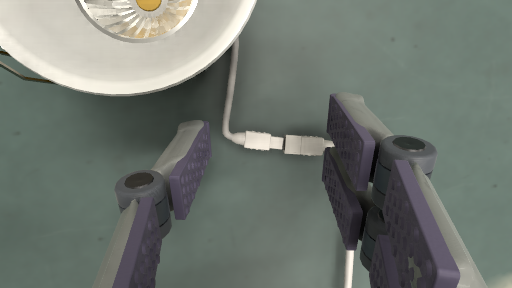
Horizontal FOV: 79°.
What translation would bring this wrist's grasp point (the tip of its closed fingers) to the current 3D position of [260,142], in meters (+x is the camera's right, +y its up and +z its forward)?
(-0.002, 0.006, 0.035)

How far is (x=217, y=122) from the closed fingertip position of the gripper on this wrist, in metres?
0.051

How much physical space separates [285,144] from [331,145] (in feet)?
0.082

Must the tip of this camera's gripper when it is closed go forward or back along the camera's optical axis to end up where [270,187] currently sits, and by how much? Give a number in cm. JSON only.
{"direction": "forward", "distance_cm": 4.5}

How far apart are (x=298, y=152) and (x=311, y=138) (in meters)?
0.010

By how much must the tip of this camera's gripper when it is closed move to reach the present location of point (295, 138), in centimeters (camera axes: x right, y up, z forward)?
(1.6, 0.8, 3.6)

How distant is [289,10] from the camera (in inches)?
6.72

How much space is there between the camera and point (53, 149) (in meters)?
0.164

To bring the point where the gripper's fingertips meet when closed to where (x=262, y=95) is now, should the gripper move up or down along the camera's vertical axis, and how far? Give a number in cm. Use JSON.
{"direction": "up", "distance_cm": 3.2}

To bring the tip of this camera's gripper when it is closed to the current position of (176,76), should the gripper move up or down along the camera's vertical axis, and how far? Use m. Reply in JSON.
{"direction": "up", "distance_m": 0.025}

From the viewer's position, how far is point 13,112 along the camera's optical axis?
16.1 centimetres

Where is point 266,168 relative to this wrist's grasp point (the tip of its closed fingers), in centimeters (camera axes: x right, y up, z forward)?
(0.1, -0.8, 4.4)

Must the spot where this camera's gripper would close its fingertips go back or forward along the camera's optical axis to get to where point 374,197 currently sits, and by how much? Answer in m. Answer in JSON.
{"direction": "back", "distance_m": 0.035}

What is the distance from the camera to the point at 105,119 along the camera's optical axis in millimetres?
166

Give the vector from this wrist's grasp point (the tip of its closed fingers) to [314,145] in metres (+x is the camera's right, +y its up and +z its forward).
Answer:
(0.027, 0.004, 0.037)

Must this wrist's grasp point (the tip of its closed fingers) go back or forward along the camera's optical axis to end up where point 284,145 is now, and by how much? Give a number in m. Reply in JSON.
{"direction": "forward", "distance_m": 0.043}

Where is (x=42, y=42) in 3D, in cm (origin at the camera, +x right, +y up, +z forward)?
(-6.5, 3.1, 9.4)

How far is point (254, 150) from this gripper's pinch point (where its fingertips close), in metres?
0.044

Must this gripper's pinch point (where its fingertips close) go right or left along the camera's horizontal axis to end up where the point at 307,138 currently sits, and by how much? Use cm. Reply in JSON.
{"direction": "right", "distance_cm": 2.3}
